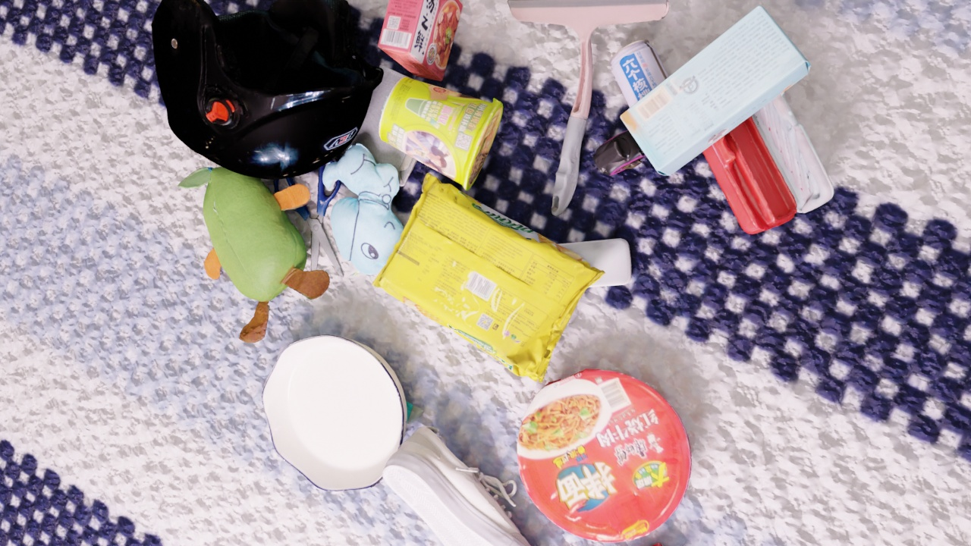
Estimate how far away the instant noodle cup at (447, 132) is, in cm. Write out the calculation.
Endpoints: (385, 104), (491, 148)
Physical span ≈ 13.5 cm
Span in pixels = √((491 - 385)² + (148 - 104)²) = 115 px
Focal length ≈ 700 px
Depth = focal length × physical span / span in pixels = 700 × 13.5 / 115 = 82.2 cm
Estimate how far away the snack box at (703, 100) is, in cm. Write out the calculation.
Endpoints: (641, 150), (787, 37)
Physical span ≈ 18.9 cm
Span in pixels = √((787 - 641)² + (150 - 37)²) = 185 px
Depth = focal length × physical span / span in pixels = 700 × 18.9 / 185 = 71.5 cm
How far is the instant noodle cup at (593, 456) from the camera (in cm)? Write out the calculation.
Endpoints: (516, 451), (690, 451)
Physical span ≈ 20.1 cm
Span in pixels = 690 - 516 = 174 px
Depth = focal length × physical span / span in pixels = 700 × 20.1 / 174 = 80.9 cm
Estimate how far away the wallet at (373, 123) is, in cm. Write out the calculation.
Endpoints: (384, 68), (403, 186)
Physical span ≈ 15.3 cm
Span in pixels = √((403 - 384)² + (186 - 68)²) = 120 px
Depth = focal length × physical span / span in pixels = 700 × 15.3 / 120 = 89.2 cm
